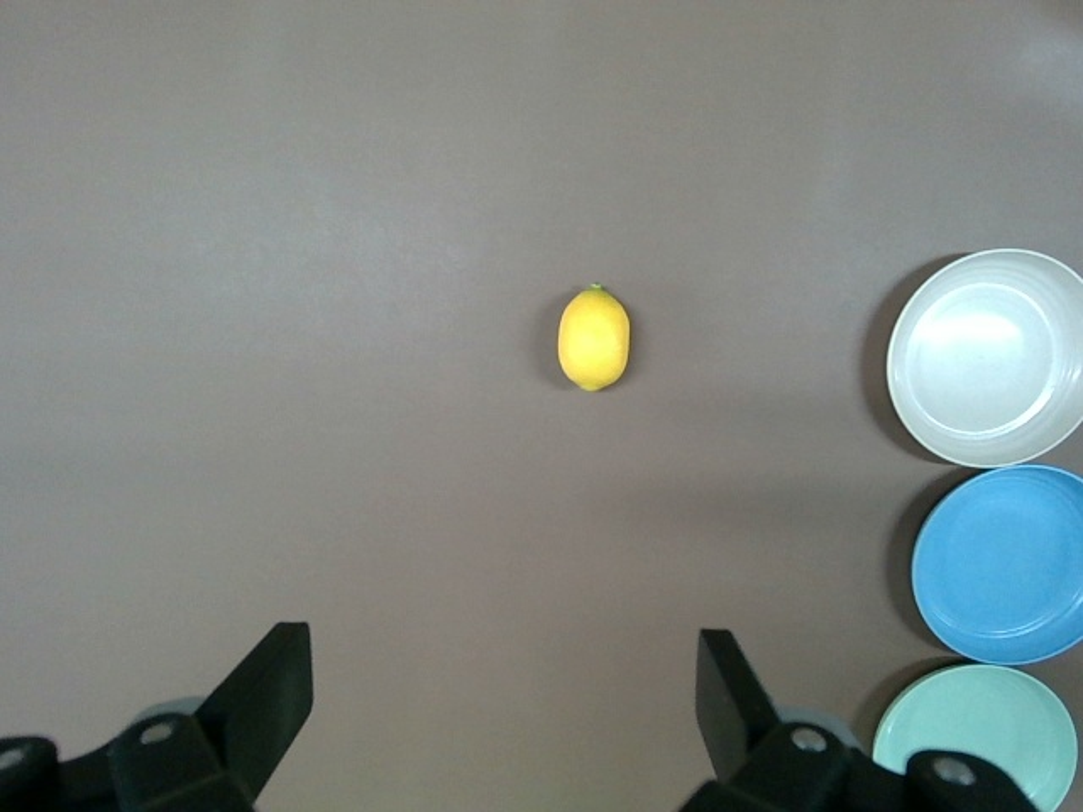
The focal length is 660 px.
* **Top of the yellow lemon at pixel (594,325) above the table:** 59 mm.
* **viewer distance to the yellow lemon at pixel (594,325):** 552 mm.
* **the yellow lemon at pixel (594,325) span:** 92 mm.
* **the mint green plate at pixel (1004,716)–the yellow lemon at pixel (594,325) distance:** 565 mm.
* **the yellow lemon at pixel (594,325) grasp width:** 59 mm.
